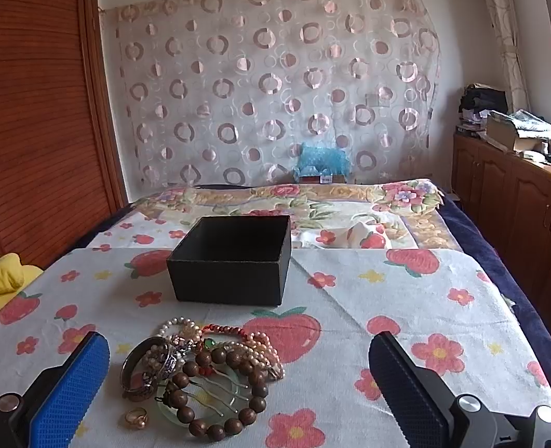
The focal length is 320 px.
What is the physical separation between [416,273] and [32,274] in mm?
790

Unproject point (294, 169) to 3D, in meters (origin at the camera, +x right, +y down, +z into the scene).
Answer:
(0.132, -0.378, 2.189)

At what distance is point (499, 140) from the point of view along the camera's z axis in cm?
144.2

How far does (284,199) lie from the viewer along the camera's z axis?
1.452 meters

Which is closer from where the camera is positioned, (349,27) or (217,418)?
(217,418)

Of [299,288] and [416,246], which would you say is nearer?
[299,288]

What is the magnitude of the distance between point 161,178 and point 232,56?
105.4 cm

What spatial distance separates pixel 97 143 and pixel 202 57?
42.66 inches

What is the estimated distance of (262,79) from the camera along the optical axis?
1994 mm

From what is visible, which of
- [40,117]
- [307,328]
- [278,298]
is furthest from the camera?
[40,117]

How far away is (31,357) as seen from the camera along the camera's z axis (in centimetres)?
25.9

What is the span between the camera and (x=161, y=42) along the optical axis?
1905 mm

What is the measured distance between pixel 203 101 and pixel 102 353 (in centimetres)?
221.4

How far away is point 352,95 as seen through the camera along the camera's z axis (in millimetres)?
1988

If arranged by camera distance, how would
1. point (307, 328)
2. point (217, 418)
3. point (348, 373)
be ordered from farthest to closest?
point (307, 328), point (348, 373), point (217, 418)

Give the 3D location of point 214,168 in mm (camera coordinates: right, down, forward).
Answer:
(-433, -403, 2261)

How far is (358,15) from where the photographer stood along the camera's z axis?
174.4 centimetres

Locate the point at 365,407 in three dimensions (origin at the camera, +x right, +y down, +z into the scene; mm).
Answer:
(75, 142, 216)

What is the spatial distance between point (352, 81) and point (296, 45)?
43.4 cm

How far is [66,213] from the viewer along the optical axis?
1.055m

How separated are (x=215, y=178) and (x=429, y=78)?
169.9 centimetres

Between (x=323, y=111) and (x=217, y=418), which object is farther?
(x=323, y=111)

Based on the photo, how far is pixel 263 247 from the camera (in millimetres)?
445
